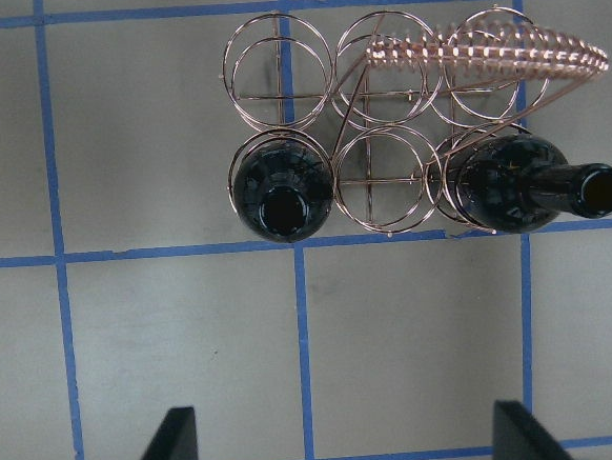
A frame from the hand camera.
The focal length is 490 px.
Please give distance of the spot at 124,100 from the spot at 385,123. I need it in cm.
26.4 cm

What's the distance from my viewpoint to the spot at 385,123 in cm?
49.5 cm

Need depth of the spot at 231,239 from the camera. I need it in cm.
50.4 cm

